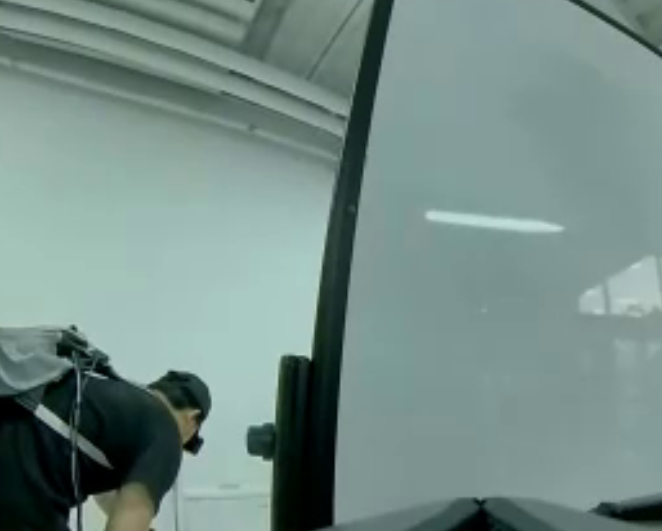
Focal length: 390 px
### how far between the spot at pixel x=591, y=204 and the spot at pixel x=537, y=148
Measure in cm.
8.5 cm

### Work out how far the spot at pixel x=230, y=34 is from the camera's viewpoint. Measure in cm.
180.0 cm

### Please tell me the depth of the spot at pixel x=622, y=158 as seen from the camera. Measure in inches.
14.7 in

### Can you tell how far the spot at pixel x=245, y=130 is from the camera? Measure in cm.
224.6 cm

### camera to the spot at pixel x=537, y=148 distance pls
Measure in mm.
353 mm

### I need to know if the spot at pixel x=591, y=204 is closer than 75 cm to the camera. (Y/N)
Y

